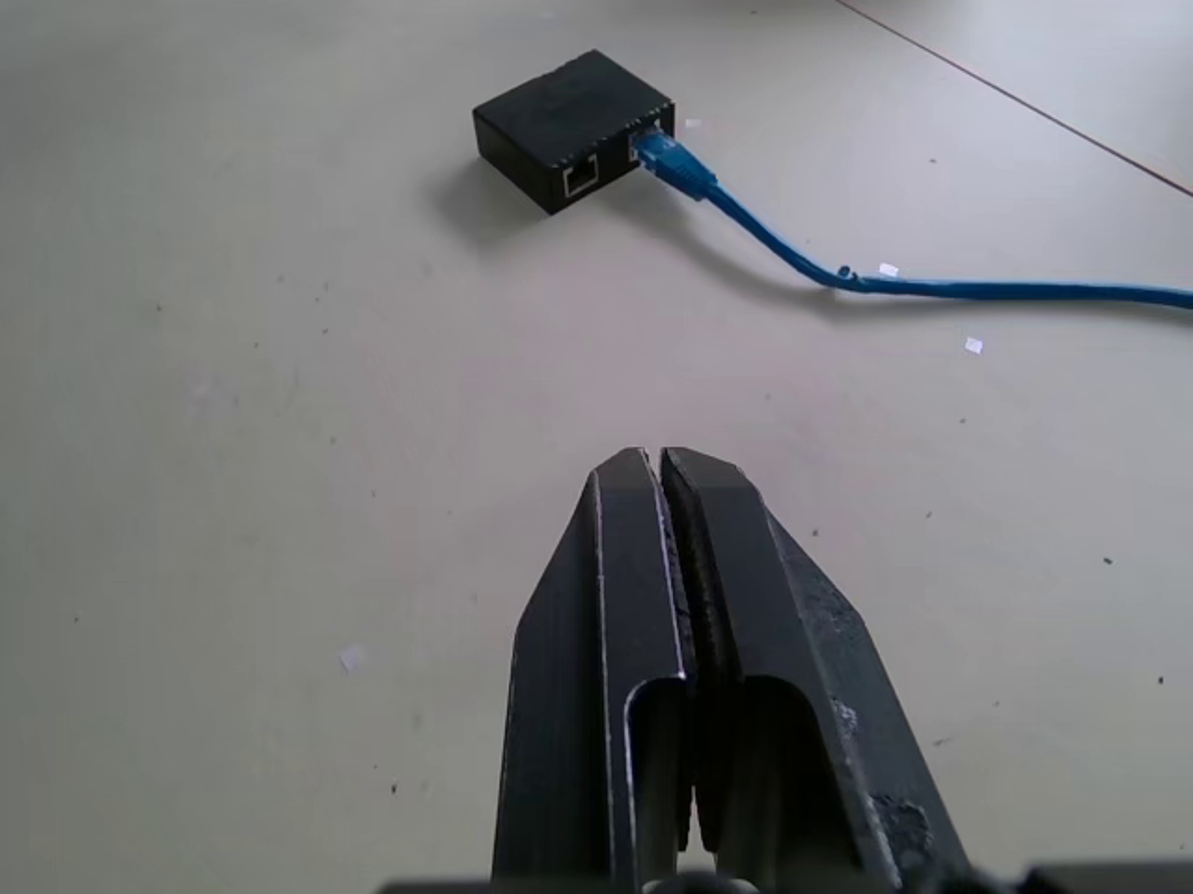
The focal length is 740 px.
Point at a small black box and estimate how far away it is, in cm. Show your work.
Pixel: (556, 131)
Edges: (498, 168), (655, 90)
Size in pixels = sqrt((655 - 498)**2 + (168 - 90)**2) = 175 px
Real size ~ 6.3 cm
Distance from the camera = focal length * real size / size in pixels = 740 * 6.3 / 175 = 26.6 cm
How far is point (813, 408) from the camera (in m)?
0.21
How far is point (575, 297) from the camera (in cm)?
23.6
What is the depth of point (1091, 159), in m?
0.26
